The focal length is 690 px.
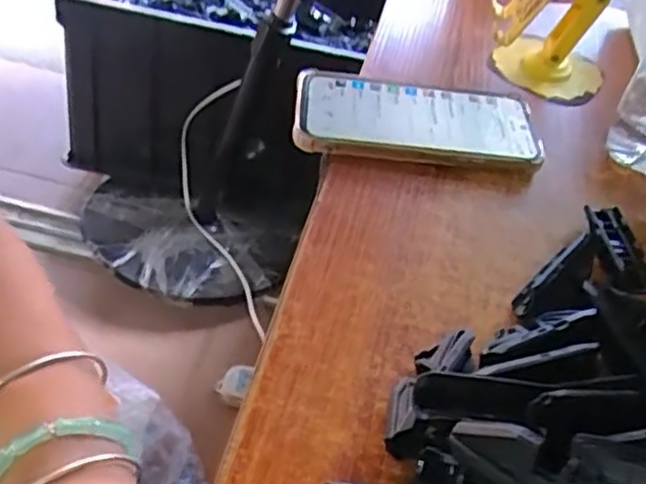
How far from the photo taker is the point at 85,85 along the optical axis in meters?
1.095

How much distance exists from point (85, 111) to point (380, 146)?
811 millimetres

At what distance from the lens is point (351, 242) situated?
1.304 feet

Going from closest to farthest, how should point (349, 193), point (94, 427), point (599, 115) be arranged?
point (94, 427) < point (349, 193) < point (599, 115)

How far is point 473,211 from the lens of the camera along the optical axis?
0.427 m

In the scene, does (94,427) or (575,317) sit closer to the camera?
(94,427)

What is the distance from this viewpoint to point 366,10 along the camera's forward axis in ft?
4.226

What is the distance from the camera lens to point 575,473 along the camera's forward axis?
0.254 m

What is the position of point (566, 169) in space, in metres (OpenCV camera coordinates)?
(0.171, -0.051, 0.472)

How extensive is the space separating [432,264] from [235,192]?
790 mm

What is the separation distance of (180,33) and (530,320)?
0.793 metres

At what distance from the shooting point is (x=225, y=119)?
1066 millimetres

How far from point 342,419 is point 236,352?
71.3 cm

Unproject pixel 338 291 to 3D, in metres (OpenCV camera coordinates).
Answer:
(0.009, 0.026, 0.372)

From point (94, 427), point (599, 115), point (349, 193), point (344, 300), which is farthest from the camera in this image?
point (599, 115)

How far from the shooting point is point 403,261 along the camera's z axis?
15.49 inches

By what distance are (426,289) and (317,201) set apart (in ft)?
0.288

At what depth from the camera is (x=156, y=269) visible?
3.394 ft

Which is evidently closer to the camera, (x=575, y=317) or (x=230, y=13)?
(x=575, y=317)

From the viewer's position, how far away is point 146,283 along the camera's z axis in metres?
1.024

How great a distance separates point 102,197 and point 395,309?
833mm

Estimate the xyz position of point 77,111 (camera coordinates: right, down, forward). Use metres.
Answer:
(-0.392, -0.210, 1.131)

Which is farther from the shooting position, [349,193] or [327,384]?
[349,193]
